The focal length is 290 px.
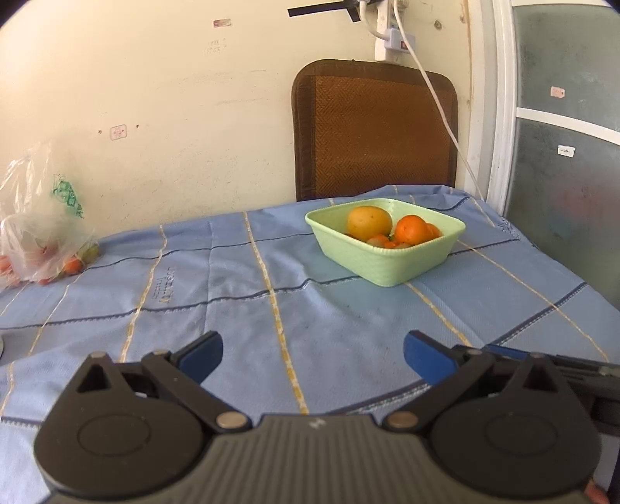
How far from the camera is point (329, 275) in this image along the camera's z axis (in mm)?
350

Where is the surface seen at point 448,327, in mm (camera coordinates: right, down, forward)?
(128, 59, 258)

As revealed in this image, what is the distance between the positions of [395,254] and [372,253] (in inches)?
0.96

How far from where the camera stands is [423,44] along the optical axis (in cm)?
45.2

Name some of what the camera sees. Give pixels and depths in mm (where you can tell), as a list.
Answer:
- clear plastic bag (43, 237)
- white cable (441, 112)
- yellow-orange fruit (368, 223): 373 mm
- pale green bowl (391, 264): 295 mm
- blue tablecloth (240, 295): 314 mm
- grey door panel (566, 136)

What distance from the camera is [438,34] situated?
1.466 feet

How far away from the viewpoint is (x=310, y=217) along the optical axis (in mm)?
399

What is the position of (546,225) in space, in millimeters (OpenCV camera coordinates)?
(486, -88, 467)

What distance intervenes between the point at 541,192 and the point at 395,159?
0.329 m

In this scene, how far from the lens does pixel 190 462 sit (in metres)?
0.042

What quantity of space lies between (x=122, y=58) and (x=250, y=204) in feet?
1.280

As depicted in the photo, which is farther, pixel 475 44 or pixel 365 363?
pixel 475 44

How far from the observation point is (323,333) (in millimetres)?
257

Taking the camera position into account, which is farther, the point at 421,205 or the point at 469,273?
the point at 421,205

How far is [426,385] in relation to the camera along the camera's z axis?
202 mm

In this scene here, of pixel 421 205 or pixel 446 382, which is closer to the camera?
pixel 446 382

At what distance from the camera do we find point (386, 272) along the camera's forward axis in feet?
1.006

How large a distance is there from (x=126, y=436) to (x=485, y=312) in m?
0.320
